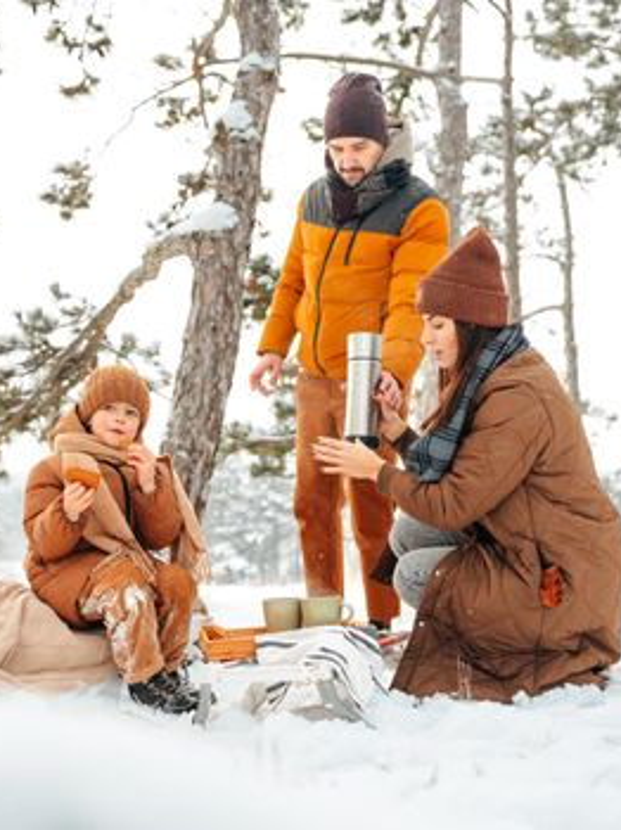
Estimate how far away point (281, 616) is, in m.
3.50
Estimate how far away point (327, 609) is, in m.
3.50
